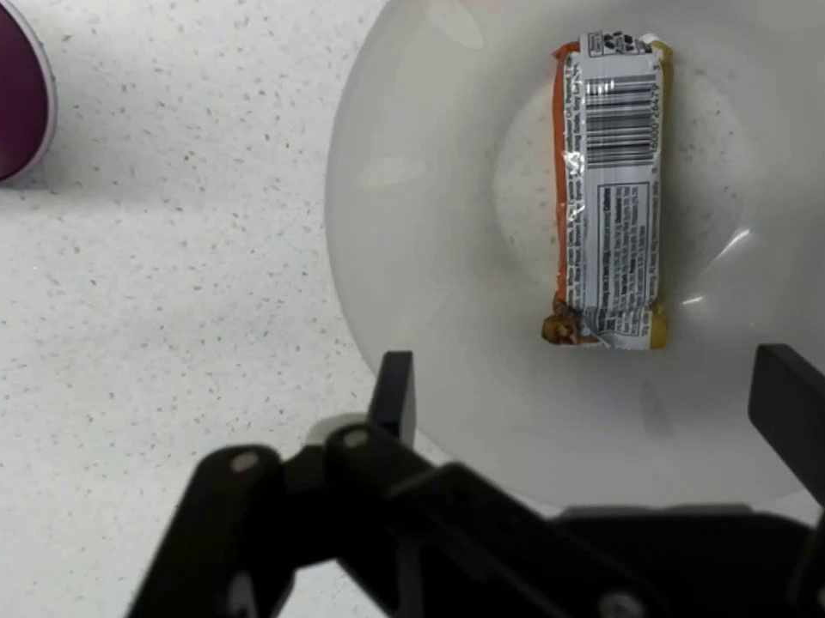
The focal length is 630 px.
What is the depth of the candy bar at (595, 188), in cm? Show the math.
Actual size ≈ 3.8 cm
Edges: (554, 187), (660, 192)
Size in pixels = √((660 − 554)² + (192 − 187)²) = 106 px
Depth = focal length × actual size / size in pixels = 630 × 3.8 / 106 = 22.6 cm
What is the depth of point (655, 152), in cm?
22.4
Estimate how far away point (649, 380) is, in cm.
26.2
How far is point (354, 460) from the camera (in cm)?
10.5
